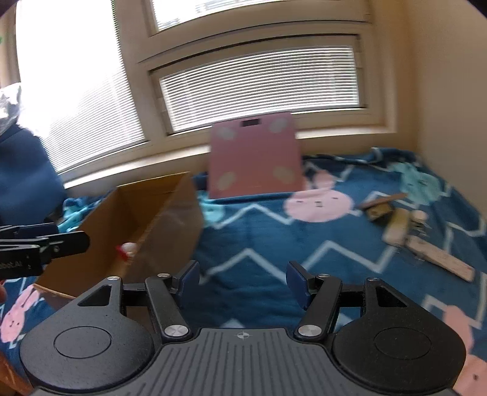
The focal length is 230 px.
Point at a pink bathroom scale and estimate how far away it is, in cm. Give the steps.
Position in the image: (254, 156)
Edges: (209, 159), (299, 151)
Size in the image = sqrt((299 - 209)^2 + (159 - 151)^2) = 90 px
Physical size: about 25.6 cm
Depth = focal length * physical size / size in the image = 230 * 25.6 / 90 = 65.4 cm
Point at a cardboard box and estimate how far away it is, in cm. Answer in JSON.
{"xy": [169, 230], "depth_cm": 36.2}
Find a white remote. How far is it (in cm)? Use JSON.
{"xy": [432, 253], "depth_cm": 28.1}
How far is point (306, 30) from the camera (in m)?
0.500
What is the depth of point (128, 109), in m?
0.728
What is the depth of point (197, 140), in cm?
74.3
